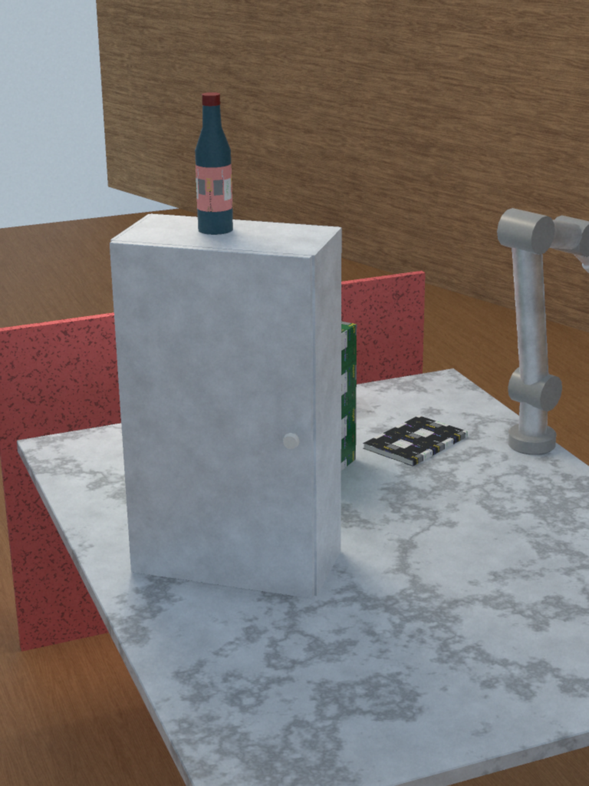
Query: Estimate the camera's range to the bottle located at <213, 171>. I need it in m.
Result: 2.28 meters
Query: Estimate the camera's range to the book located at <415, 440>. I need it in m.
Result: 3.02 meters
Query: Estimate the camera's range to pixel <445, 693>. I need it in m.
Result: 2.17 meters
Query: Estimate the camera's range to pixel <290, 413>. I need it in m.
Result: 2.31 meters
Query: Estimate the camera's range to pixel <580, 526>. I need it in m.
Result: 2.68 meters
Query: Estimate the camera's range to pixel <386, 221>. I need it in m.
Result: 6.32 meters
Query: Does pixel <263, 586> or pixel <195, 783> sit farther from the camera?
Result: pixel <263, 586>
